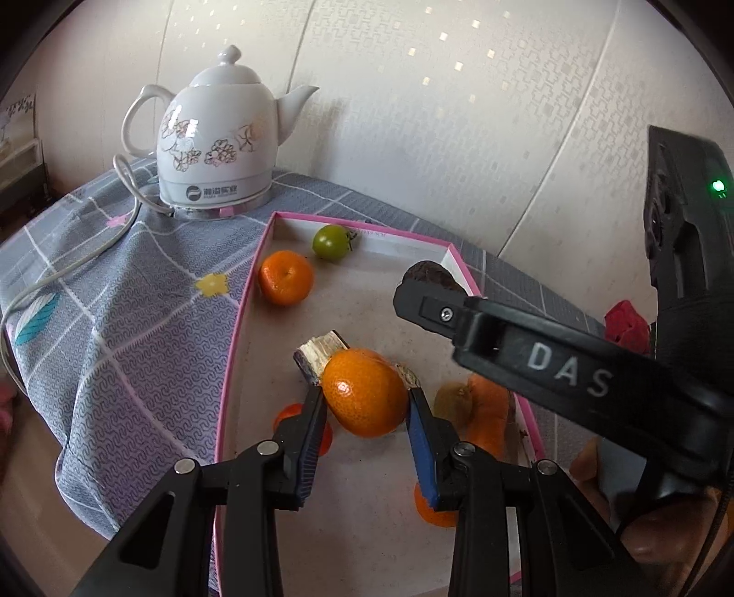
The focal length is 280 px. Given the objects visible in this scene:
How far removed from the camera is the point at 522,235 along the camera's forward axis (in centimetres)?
34.8

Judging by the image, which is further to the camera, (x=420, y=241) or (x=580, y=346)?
(x=420, y=241)

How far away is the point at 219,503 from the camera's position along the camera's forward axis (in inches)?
2.51

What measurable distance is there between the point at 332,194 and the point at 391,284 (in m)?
0.187

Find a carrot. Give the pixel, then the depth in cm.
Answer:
(488, 420), 15.8 cm

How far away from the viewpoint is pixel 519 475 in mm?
67

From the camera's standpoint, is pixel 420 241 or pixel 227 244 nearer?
pixel 227 244

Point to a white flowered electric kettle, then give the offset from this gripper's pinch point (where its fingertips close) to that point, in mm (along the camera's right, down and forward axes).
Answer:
[220, 146], offset (-138, -201, 77)

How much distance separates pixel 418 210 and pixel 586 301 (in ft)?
1.042

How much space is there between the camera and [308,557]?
0.101 metres

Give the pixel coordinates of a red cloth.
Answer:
(626,322)

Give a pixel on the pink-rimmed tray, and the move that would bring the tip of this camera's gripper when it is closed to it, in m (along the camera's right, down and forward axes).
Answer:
[239, 331], offset (-0.071, -0.029, 0.019)

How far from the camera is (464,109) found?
0.879 ft

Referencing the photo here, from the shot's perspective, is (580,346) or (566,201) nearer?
(580,346)

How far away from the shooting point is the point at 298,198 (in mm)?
327

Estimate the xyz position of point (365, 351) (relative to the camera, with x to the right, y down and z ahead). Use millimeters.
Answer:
(0, 13, 119)

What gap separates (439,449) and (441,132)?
14.54 inches

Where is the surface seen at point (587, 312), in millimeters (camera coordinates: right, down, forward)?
(378, -13, 370)

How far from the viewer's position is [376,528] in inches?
4.73

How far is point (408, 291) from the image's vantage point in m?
0.128

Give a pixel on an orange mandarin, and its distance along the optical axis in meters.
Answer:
[365, 392], 0.104 meters

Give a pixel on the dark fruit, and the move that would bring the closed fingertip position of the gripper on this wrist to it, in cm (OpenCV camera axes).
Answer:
(428, 273), offset (3.3, -5.9, 1.1)

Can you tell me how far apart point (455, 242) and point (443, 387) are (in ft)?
0.819
